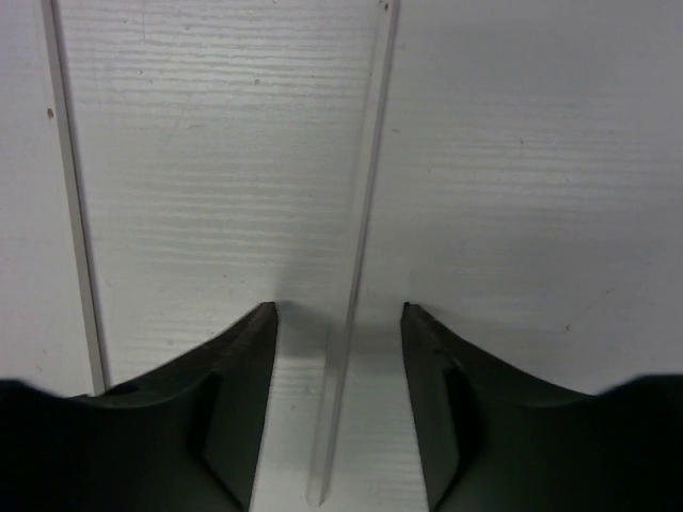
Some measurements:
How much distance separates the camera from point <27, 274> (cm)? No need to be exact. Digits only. 16
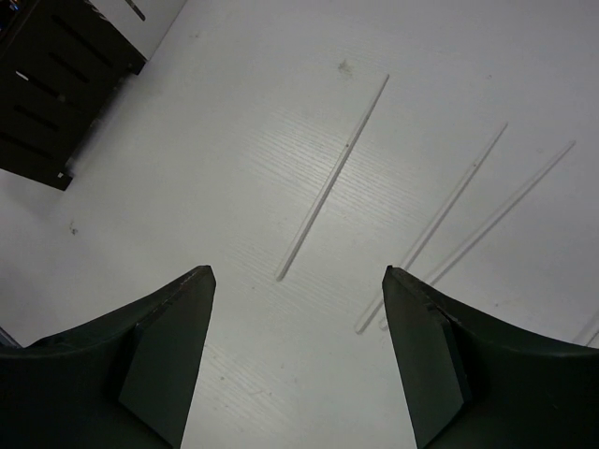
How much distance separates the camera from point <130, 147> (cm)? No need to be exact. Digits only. 43
